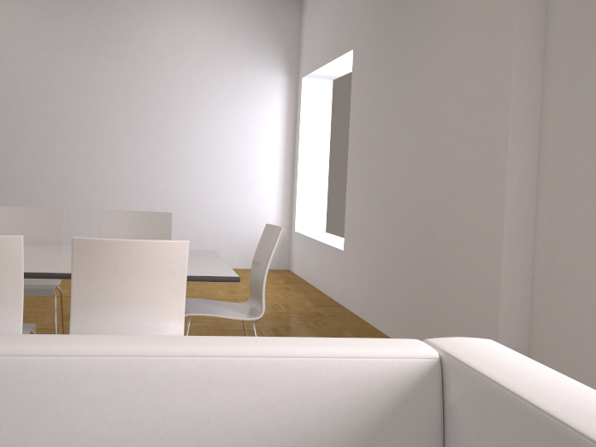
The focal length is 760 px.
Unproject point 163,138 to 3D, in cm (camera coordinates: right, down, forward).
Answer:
(-167, -106, 940)

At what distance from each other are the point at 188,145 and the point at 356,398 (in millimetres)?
8120

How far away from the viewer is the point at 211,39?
9.43m

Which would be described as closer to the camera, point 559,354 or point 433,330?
point 559,354

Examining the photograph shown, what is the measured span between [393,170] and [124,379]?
15.2 feet

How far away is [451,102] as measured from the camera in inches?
193

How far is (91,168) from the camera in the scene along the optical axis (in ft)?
30.3

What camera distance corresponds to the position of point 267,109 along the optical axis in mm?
9633

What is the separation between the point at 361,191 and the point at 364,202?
6.2 inches

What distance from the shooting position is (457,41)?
15.8 ft

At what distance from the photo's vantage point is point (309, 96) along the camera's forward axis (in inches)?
374

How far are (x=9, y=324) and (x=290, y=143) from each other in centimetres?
687

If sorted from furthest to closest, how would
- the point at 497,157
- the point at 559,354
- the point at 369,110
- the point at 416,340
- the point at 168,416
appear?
the point at 369,110 > the point at 497,157 > the point at 559,354 > the point at 416,340 > the point at 168,416

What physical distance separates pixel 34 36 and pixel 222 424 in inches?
334

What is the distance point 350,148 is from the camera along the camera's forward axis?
23.6 ft

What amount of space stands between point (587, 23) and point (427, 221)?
188 centimetres

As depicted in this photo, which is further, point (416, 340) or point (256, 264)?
point (256, 264)

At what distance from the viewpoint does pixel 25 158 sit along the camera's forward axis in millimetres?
9069

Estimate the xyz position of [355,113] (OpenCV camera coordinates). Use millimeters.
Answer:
(536, -1033, 7061)

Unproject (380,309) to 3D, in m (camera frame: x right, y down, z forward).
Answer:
(0.66, 0.70, 6.18)

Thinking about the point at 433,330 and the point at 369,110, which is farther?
the point at 369,110

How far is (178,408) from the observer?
1513 millimetres

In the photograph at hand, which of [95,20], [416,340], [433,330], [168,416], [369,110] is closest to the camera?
[168,416]
